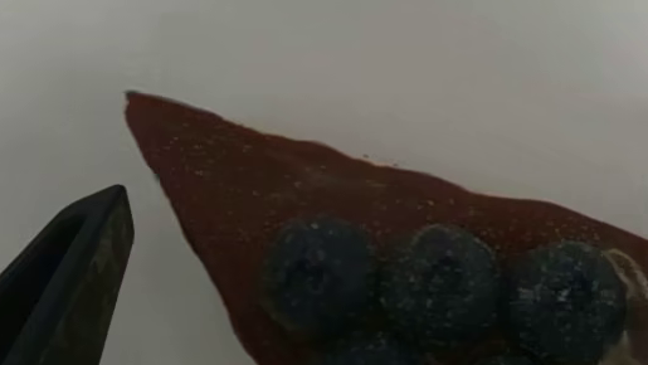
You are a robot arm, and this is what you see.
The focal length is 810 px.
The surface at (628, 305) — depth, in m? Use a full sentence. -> The distance between the lens and the surface at (628, 305) is 0.100 m.
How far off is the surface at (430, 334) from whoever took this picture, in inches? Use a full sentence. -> The surface at (430, 334) is at a depth of 3.9 in.
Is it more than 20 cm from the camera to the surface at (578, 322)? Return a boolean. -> false
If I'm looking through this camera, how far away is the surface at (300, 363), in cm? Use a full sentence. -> The estimated depth of the surface at (300, 363) from the camera is 10.4 cm.
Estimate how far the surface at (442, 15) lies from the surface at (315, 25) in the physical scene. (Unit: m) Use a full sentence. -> The segment joining the surface at (315, 25) and the surface at (442, 15) has a length of 0.025 m.
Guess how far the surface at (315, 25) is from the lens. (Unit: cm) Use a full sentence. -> From the lens, the surface at (315, 25) is about 16.5 cm away.
